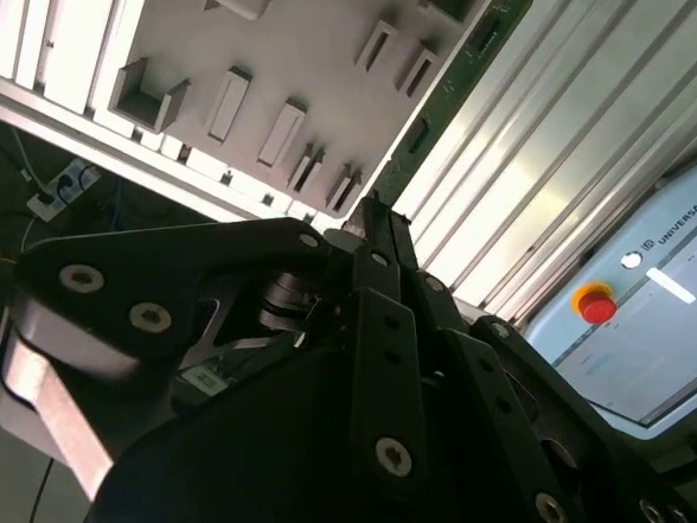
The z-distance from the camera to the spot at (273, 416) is 0.07 m.
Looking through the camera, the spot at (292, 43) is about 0.34 m away.
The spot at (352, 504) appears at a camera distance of 0.06 m.
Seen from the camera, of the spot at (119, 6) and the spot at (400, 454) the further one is the spot at (119, 6).
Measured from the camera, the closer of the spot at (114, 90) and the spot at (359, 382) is the spot at (359, 382).
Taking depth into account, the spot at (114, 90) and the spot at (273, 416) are 0.33 m apart.
